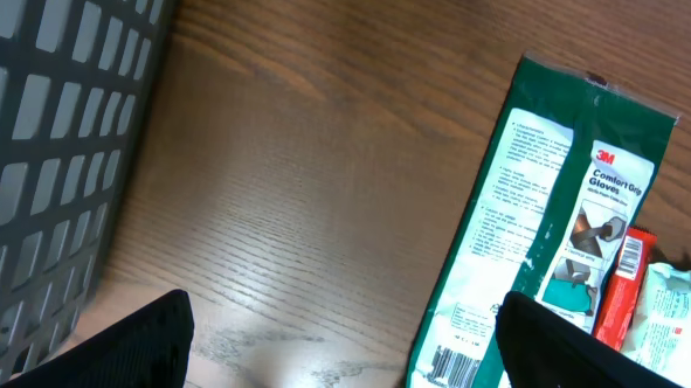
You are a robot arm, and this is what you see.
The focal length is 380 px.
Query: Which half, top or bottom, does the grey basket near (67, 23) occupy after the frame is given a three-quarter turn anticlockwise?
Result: top
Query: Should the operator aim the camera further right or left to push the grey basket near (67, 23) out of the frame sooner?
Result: right
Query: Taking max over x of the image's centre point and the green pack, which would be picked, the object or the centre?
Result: the object
